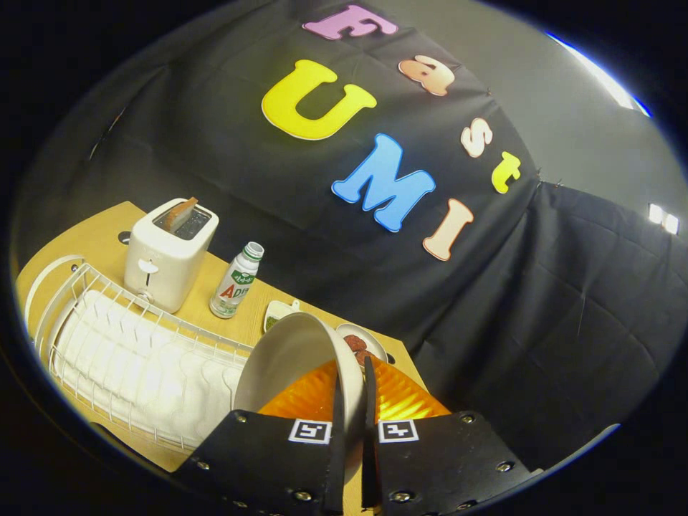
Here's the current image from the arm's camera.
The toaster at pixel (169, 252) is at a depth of 27.0 cm.
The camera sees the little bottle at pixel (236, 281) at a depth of 38.6 cm.
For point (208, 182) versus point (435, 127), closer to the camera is point (208, 182).
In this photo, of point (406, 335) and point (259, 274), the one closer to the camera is point (259, 274).
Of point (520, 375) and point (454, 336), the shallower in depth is point (520, 375).
